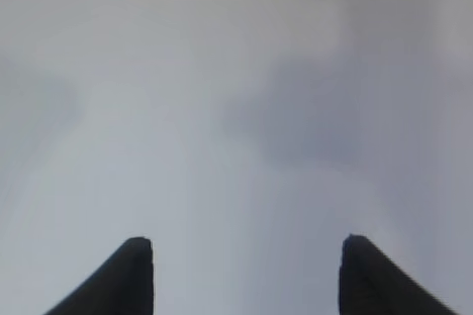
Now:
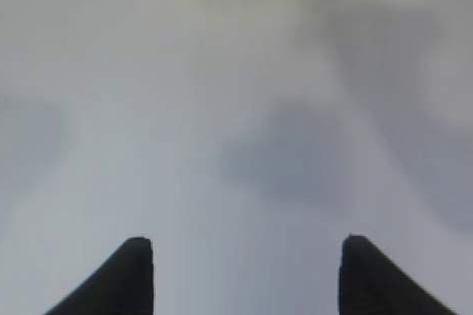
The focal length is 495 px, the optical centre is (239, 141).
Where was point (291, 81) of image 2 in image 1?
[301, 3]
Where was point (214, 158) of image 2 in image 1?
[221, 86]
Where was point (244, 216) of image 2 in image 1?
[252, 146]
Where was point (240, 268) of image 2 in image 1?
[249, 198]
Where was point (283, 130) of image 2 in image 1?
[293, 57]
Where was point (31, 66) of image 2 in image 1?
out of view
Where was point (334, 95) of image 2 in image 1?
[347, 18]
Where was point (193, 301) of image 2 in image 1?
[202, 231]
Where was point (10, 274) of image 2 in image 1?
[16, 205]
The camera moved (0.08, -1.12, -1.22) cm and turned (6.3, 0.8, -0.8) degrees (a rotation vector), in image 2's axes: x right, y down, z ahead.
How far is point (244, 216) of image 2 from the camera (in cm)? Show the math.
Match in image 1: (252, 146)
Lens distortion: small
With the camera's turn undone = (252, 146) rotated by (-6.3, -0.8, 0.8) degrees = (245, 201)
Shift in y = 201 − 216 = -15 px
Pixels from centre = 201 − 141 = 60 px
Depth = (focal length × move down − pixels from centre × move ahead) ÷ shift = (495 × (-1.12) − 60 × (-1.22)) ÷ (-15) = (-554.4 − (-73.2)) ÷ (-15) = -481.2 ÷ (-15) = 32.1 cm
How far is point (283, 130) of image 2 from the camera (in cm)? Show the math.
Match in image 1: (293, 57)
Lens distortion: small
With the camera's turn undone = (293, 57) rotated by (-6.3, -0.8, 0.8) degrees = (286, 113)
Shift in y = 113 − 130 = -17 px
Pixels from centre = 113 − 141 = -28 px
Depth = (focal length × move down − pixels from centre × move ahead) ÷ shift = (495 × (-1.12) − (-28) × (-1.22)) ÷ (-17) = (-554.4 − 34.16) ÷ (-17) = -588.56 ÷ (-17) = 34.6 cm
